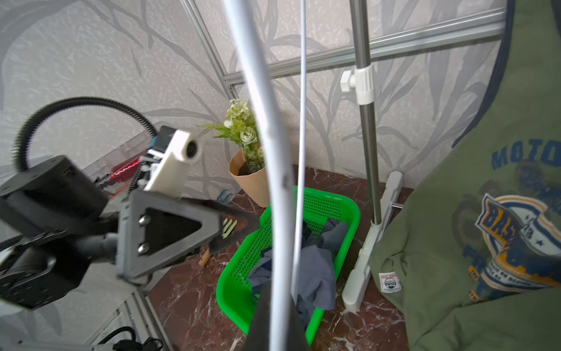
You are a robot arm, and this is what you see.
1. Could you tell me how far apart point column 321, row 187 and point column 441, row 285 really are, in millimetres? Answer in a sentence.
The straight-line distance between point column 321, row 187 and point column 441, row 285 is 415 mm.
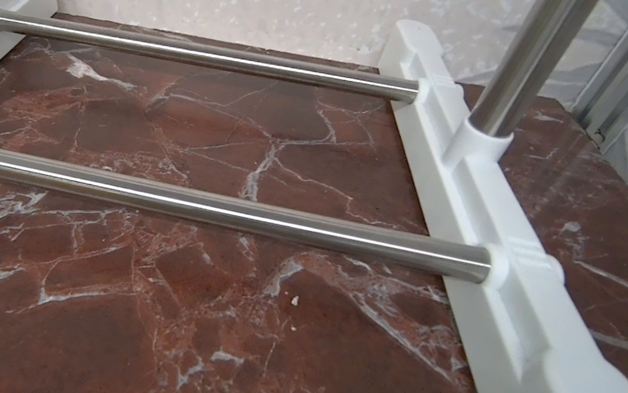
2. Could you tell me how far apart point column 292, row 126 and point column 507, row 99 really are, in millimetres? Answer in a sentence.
The straight-line distance between point column 292, row 126 and point column 507, row 99 is 142 mm.
